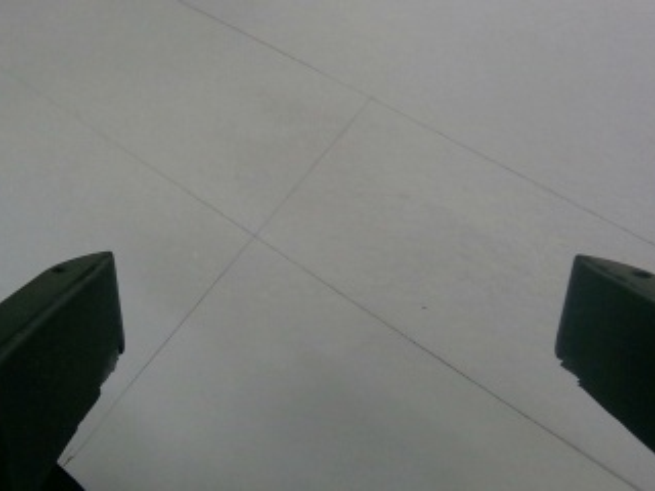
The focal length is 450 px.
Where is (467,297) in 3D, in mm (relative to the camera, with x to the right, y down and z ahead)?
(56, 21, 183)

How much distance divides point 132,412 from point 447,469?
0.374 ft

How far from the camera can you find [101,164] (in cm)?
19.9

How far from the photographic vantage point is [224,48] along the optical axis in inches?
9.13

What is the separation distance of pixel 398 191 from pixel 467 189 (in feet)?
0.102

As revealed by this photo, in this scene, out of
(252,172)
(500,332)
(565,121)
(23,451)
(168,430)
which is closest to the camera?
(23,451)

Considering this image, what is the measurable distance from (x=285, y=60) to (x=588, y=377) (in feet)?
0.669

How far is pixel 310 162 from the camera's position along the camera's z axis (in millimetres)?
205

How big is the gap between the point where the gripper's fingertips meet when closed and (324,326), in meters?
0.066

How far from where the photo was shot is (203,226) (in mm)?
189

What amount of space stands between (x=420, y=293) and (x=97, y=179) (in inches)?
5.97

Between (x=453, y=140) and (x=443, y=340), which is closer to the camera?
(x=443, y=340)

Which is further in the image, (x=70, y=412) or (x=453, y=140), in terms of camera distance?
(x=453, y=140)

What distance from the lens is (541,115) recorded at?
223 millimetres

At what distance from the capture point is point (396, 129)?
21.5 cm

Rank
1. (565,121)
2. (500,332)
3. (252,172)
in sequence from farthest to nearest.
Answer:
(565,121), (252,172), (500,332)

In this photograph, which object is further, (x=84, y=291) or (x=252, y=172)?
(x=252, y=172)

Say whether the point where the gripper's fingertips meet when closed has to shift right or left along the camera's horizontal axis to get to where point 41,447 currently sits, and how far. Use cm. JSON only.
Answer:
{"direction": "left", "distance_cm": 4.4}

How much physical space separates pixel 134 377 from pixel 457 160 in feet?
0.546

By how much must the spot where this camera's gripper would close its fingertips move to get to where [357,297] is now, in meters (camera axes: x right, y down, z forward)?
(0.011, 0.012, 0.067)

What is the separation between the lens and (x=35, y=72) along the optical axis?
0.220 metres

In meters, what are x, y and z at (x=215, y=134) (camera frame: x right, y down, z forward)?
(-0.053, -0.053, 0.209)

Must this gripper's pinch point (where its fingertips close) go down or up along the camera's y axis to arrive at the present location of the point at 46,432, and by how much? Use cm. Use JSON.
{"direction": "down", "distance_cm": 2.0}

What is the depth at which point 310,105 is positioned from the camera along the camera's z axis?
21.9 cm

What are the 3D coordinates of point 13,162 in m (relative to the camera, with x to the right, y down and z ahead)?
(-0.147, -0.039, 0.197)

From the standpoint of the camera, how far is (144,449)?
0.499 ft

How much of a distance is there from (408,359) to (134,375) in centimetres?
10.4
